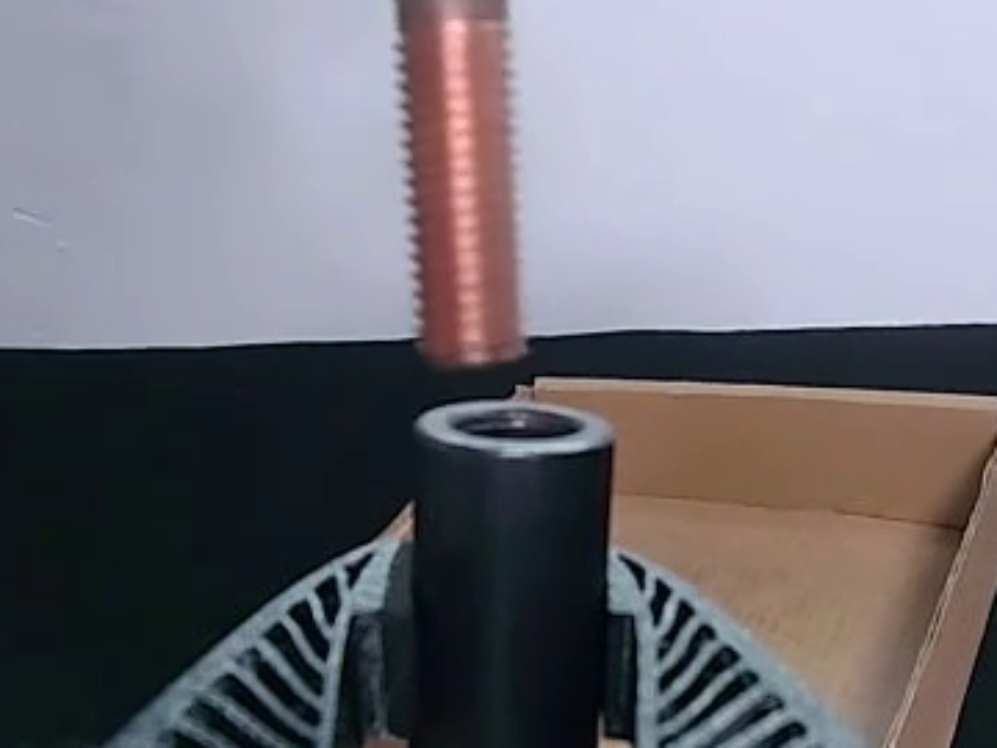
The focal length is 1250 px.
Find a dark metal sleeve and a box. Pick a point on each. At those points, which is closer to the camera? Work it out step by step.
Dark metal sleeve: at (519, 475), depth ~ 11.4 cm
Box: at (837, 516), depth ~ 42.3 cm
Depths: 11.4 < 42.3
Closer to the camera: dark metal sleeve
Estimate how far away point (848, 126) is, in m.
0.508
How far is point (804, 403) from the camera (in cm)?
40.8
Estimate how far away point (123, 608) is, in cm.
43.9
